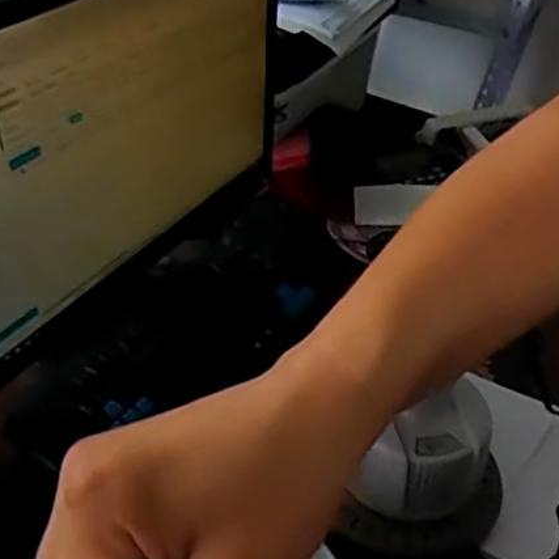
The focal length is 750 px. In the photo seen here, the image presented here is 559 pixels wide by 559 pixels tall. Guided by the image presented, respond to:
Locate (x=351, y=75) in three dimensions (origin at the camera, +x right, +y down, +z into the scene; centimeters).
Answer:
(12.7, -36.1, 135.0)

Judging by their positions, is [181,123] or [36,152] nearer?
[36,152]

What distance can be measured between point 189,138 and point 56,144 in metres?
0.228

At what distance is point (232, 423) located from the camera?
21.4 cm

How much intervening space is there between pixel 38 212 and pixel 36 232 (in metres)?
0.018

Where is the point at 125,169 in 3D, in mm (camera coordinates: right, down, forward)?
(-153, -108, 737)

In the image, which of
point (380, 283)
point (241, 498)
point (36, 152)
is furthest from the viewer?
point (36, 152)

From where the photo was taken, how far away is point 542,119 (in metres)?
0.359

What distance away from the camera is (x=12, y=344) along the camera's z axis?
66.4 centimetres

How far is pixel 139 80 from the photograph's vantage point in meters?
0.736

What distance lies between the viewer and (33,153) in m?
0.620

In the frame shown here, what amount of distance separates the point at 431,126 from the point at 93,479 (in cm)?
116.0

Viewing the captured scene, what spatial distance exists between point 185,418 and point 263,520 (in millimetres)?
38

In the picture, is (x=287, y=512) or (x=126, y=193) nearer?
(x=287, y=512)

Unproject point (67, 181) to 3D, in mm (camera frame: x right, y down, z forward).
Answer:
(-190, -88, 666)

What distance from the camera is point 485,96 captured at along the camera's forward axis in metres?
1.453

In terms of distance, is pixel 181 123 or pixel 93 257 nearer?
pixel 93 257

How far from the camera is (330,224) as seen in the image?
109.4cm

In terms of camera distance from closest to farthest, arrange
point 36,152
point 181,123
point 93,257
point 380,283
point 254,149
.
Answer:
1. point 380,283
2. point 36,152
3. point 93,257
4. point 181,123
5. point 254,149

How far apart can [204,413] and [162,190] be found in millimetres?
613

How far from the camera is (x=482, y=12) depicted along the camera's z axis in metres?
1.454

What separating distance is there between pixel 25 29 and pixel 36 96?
2.03 inches

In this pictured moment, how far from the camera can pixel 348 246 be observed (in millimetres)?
1084
